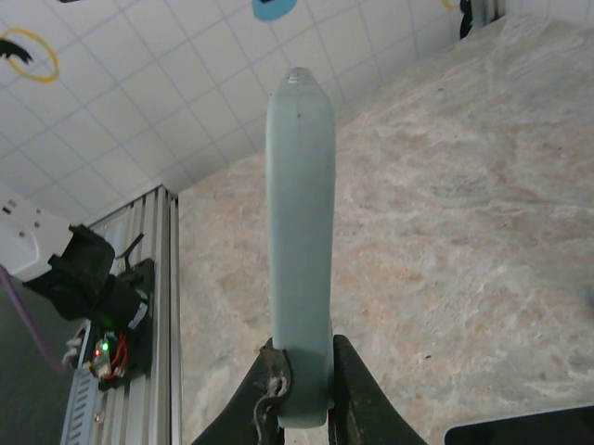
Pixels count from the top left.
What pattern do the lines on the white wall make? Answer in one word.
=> Grid
Between the surface at <268, 21> and the surface at <525, 378>, which is at greater depth?
=> The surface at <268, 21>
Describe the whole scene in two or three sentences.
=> A gripper with dark fingers holds a long, smooth, pale blue-grey object over a table with a mottled beige and grey surface. On the left are a metal rail and some black and white equipment with wires and a small green light. Behind the table is a white wall marked with lines, and part of a black object shows at the lower right.
Checking: how far is the point at <300, 232> from my camera right now?
=> Approximately 0.057 m
What is the distance between the camera and the surface at <173, 37>?
=> Approximately 0.590 m
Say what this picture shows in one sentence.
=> A dark gripper is holding a long, pale blue-grey object upright above a mottled, stone-look tabletop.
does the surface at <56, 225> sit further than 0.6 m away from the lens
Answer yes or no.
=> No
